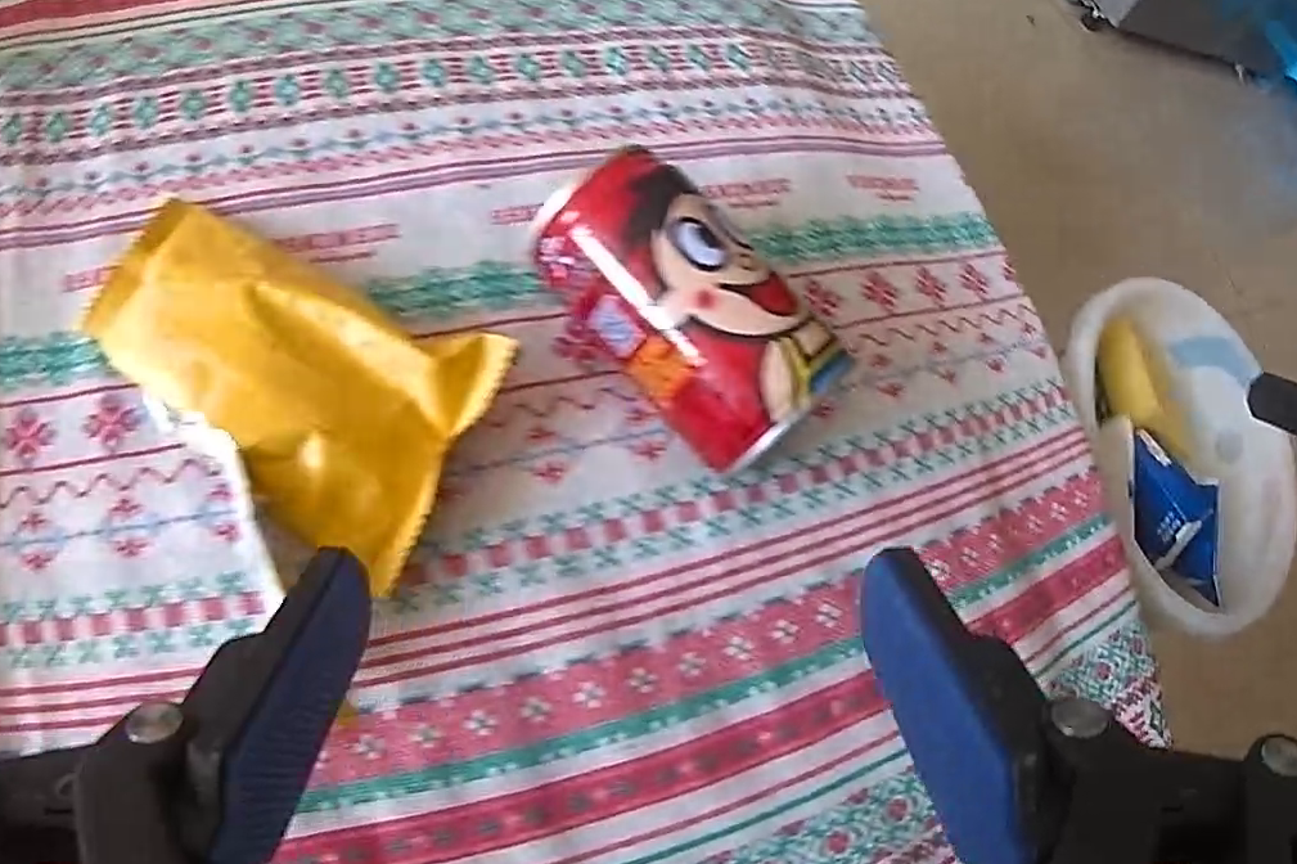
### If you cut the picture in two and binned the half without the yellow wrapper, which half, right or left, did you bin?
Right.

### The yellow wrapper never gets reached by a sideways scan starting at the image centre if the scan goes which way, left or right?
Right.

